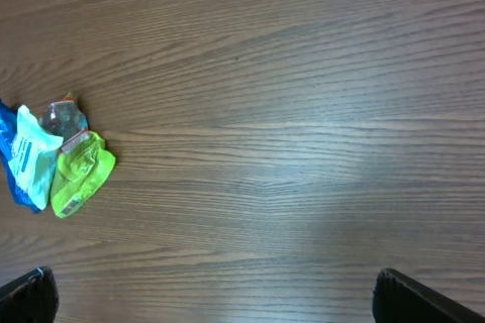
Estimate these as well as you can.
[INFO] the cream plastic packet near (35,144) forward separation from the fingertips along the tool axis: 334 mm
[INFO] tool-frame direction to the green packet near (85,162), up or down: Down
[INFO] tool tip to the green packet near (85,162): 410 mm
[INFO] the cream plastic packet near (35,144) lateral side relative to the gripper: Left
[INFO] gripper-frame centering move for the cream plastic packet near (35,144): Left by 239 mm, down by 85 mm
